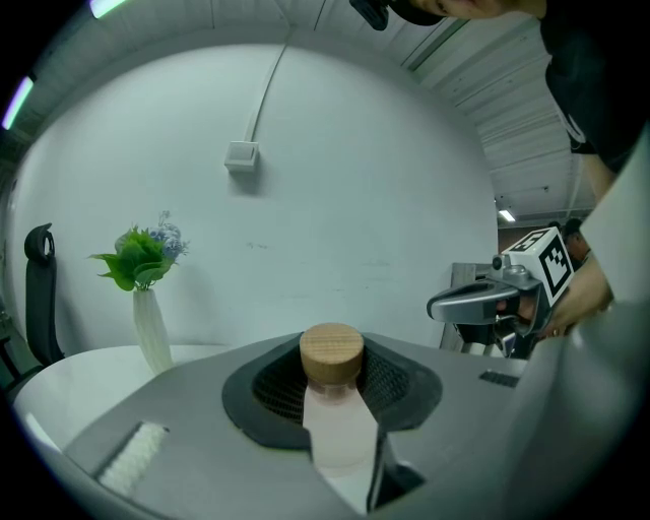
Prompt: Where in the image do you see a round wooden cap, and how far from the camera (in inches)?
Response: (331, 353), 3.0 inches

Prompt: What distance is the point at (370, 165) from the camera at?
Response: Approximately 20.8 inches.

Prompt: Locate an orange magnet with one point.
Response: Not in this picture.

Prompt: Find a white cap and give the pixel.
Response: Not in the image.

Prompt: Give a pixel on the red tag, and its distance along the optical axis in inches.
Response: No red tag visible.

